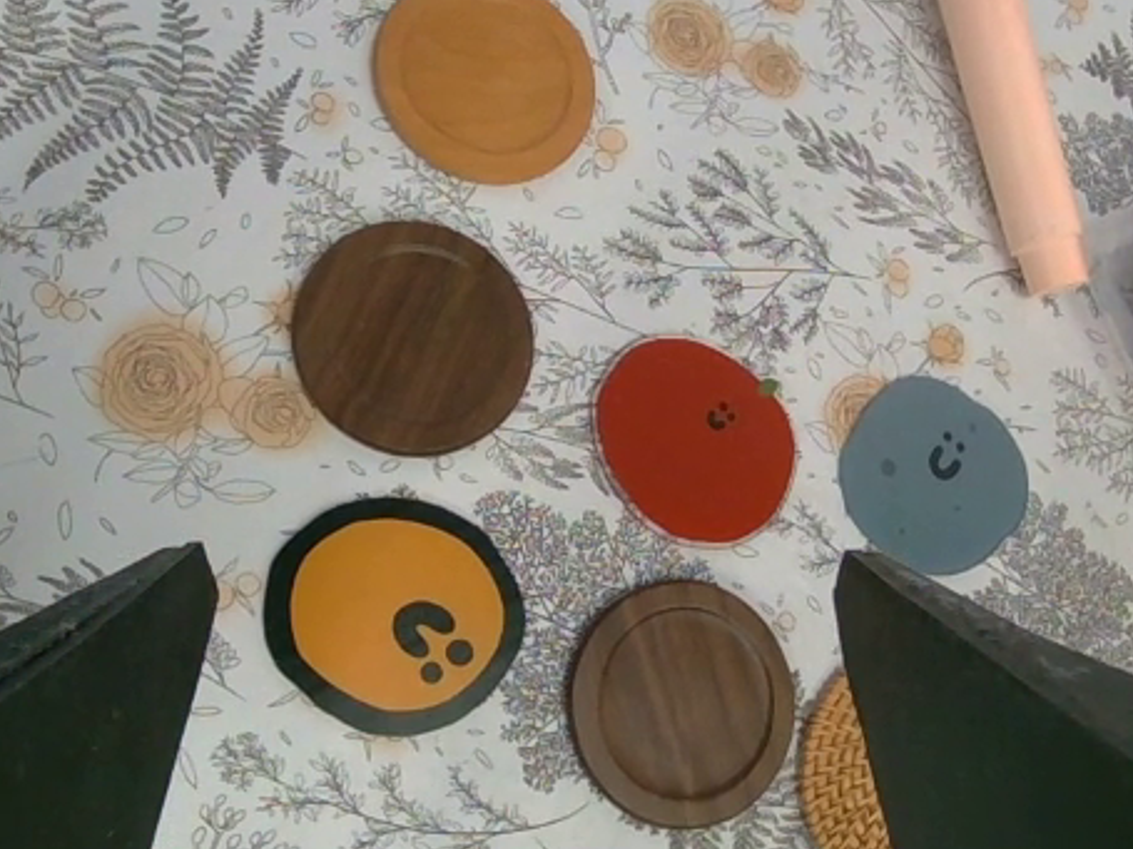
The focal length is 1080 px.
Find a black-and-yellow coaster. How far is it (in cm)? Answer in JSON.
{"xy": [394, 596], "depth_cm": 37.8}
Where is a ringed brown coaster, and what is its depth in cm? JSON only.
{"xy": [409, 327], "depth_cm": 39.6}
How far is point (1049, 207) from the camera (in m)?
0.463
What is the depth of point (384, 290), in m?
0.396
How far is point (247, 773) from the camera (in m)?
0.355
